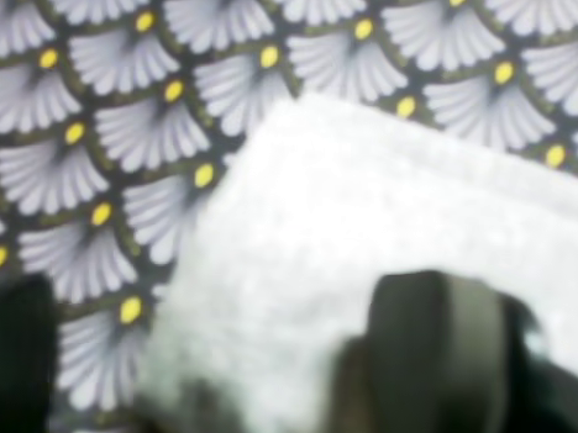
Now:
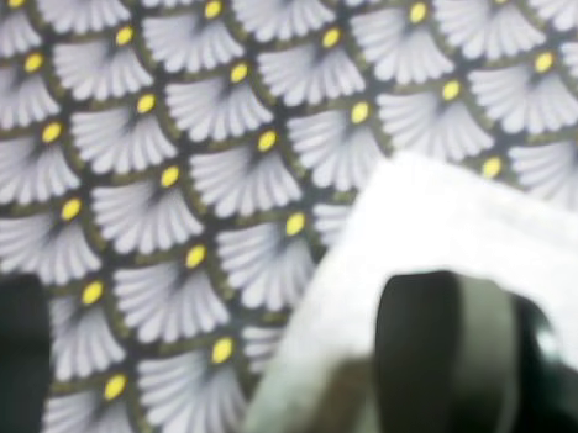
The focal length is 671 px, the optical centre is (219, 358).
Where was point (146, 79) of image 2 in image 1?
[48, 33]
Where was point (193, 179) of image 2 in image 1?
[98, 134]
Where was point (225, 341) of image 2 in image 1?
[133, 300]
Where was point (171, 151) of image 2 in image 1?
[75, 106]
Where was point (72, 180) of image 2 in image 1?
out of view
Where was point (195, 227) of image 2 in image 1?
[101, 184]
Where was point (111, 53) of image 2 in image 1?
[12, 7]
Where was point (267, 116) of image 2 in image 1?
[174, 65]
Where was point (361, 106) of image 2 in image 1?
[270, 50]
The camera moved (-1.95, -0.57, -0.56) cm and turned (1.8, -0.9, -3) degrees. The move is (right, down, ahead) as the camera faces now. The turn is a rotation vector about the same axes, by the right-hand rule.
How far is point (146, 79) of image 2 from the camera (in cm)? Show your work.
Match in image 1: (48, 33)
Lens distortion: small
Corrected for the turn = (48, 33) rotated by (-1.8, 0.9, 3) degrees = (78, 52)
Shift in x = 78 - 146 = -68 px
Pixels from centre = 78 - 219 = -141 px
Depth = (focal length * move right - pixels from centre * move ahead) / shift = (671 * (-1.95) - (-141) * (-0.56)) / (-68) = (-1308.45 - 78.96) / (-68) = -1387.41 / (-68) = 20.4 cm
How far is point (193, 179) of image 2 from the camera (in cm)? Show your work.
Match in image 1: (98, 134)
Lens distortion: small
Corrected for the turn = (98, 134) rotated by (-1.8, 0.9, 3) degrees = (121, 152)
Shift in x = 121 - 193 = -72 px
Pixels from centre = 121 - 219 = -98 px
Depth = (focal length * move right - pixels from centre * move ahead) / shift = (671 * (-1.95) - (-98) * (-0.56)) / (-72) = (-1308.45 - 54.88) / (-72) = -1363.33 / (-72) = 18.9 cm
